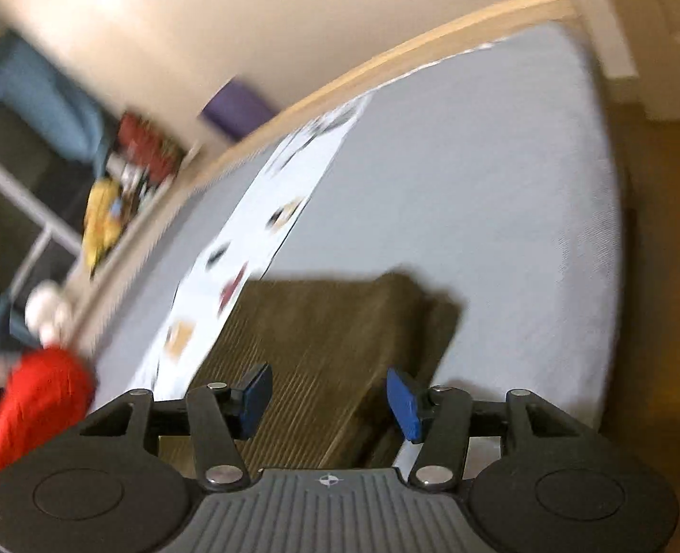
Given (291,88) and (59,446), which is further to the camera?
(291,88)

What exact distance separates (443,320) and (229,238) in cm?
52.1

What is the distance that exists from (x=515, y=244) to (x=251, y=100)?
4.442ft

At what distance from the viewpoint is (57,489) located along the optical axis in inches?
1.54

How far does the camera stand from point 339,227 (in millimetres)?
385

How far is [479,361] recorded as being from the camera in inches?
7.21

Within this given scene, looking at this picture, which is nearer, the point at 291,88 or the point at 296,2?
the point at 296,2

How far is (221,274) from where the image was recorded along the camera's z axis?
0.556 metres

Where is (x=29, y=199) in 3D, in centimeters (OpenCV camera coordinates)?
(-195.6, -51.6, 158.4)

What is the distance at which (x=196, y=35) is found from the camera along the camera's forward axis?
111.6cm

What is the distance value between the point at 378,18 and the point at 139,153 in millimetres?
1128

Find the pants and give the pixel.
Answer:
[324, 344]

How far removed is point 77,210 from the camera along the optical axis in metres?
1.789

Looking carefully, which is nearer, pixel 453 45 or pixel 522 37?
pixel 522 37

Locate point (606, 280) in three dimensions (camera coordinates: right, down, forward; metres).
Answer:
(0.146, 0.001, 0.156)

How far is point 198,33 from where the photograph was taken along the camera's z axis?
3.630 feet

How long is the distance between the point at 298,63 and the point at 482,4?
677 mm

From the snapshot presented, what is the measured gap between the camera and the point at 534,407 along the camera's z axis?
79 mm
